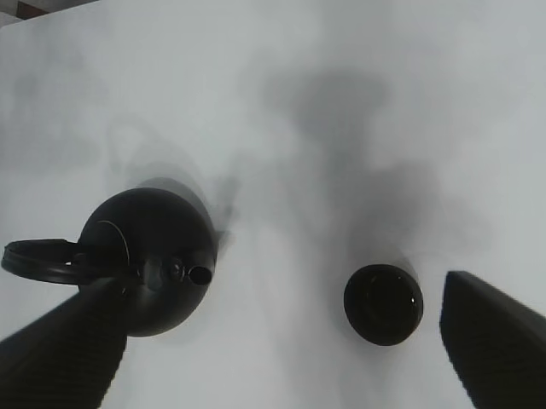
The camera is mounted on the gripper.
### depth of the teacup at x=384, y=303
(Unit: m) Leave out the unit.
0.290

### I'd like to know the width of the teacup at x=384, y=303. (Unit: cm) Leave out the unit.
5.0

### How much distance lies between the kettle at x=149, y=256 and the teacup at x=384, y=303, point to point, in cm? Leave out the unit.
17.1

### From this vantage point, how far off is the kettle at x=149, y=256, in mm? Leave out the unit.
318

